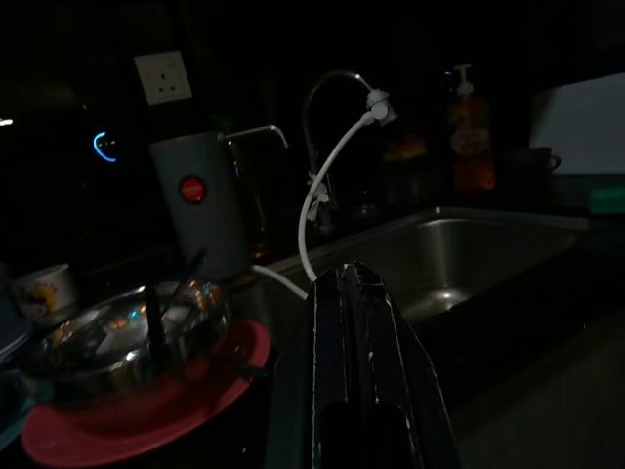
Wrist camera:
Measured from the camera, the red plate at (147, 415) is 298 millimetres away.
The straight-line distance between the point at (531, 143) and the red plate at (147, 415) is 967 millimetres.
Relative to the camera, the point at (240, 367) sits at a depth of 333 millimetres.
